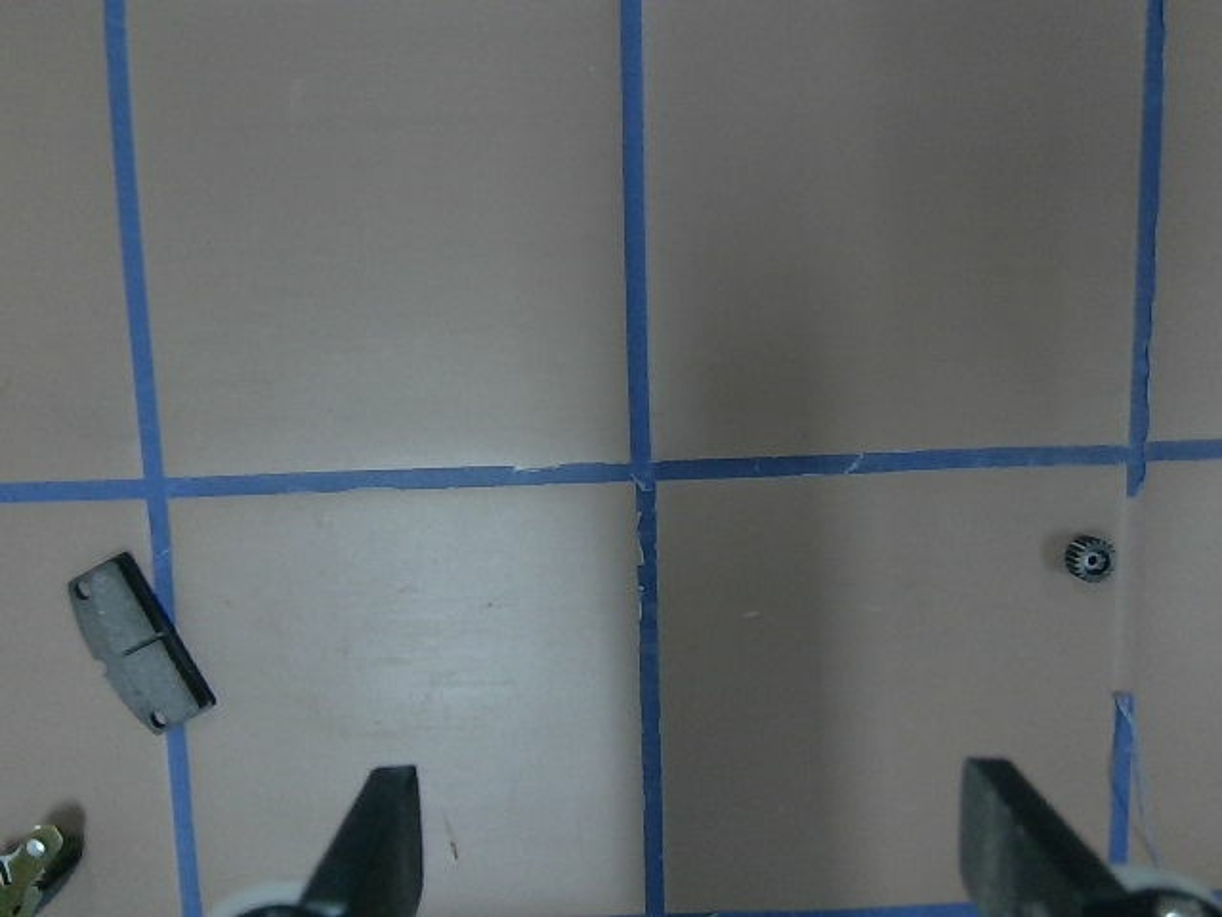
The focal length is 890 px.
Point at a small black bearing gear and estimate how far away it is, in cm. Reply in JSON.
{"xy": [1089, 554], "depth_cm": 43.3}
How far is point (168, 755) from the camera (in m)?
0.450
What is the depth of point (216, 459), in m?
0.431
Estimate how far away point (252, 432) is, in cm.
43.0
